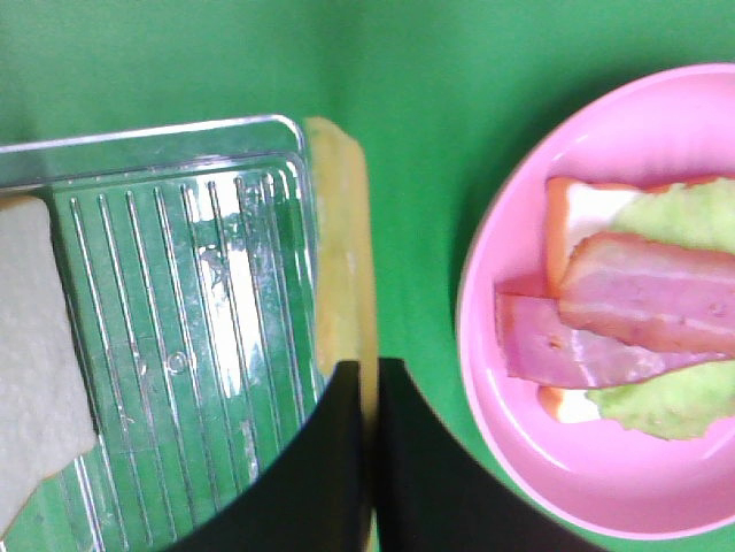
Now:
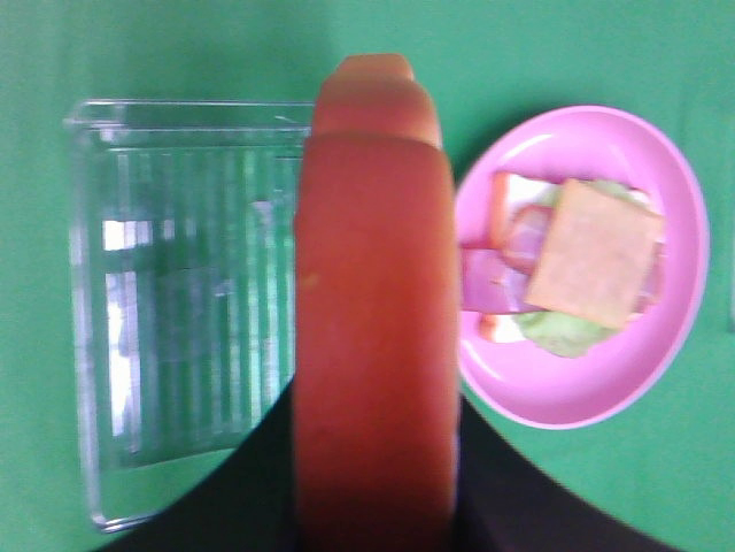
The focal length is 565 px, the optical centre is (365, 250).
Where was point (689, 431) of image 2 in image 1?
out of view
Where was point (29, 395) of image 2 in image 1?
out of view
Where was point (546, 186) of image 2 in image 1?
[633, 198]
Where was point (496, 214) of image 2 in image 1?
[553, 243]
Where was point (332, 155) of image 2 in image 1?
moved
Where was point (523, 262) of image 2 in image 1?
[593, 319]
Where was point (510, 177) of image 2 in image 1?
[570, 187]
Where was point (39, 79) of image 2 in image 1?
out of view
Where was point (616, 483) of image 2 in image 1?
out of view
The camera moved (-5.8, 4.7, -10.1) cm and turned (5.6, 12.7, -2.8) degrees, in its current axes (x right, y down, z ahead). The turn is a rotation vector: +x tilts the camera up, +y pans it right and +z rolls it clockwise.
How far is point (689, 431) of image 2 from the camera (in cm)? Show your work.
Same point in image 1: out of view, so can't triangulate
Estimated depth ≈ 46.3 cm
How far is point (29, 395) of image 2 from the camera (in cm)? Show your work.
Same point in image 1: out of view, so can't triangulate
Estimated depth ≈ 29.3 cm
